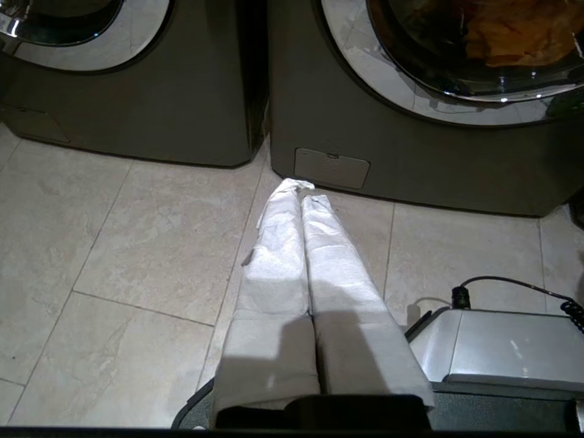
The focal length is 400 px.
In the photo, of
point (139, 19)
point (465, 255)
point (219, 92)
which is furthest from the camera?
point (465, 255)

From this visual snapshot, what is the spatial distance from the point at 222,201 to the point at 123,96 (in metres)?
0.364

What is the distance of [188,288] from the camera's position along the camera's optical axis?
0.981 m

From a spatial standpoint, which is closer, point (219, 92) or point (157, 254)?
point (219, 92)

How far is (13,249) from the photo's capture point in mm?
1068

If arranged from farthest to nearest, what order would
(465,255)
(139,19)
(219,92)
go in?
(465,255) > (219,92) > (139,19)

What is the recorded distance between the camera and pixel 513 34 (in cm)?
71.5

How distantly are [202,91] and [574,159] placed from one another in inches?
30.30

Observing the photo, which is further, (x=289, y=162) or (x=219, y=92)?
(x=289, y=162)

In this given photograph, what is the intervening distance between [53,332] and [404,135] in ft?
3.097

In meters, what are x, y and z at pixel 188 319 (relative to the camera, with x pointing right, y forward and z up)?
(-0.253, 0.945, -0.241)

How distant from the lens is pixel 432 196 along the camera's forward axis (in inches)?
40.44

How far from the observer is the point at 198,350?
909 mm

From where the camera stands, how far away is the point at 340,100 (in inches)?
31.11

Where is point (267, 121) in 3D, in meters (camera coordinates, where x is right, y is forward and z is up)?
(-0.073, 1.152, 0.280)

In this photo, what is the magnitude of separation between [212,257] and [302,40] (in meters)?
0.567

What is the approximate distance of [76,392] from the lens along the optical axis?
878 mm

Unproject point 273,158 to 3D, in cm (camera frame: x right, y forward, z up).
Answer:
(-5.2, 103.8, 15.7)

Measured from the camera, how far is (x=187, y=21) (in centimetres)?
71.3

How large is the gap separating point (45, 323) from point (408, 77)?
0.997 m

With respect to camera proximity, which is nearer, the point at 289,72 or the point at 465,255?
the point at 289,72

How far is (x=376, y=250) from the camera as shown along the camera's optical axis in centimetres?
102.7

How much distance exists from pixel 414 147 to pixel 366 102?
0.527ft
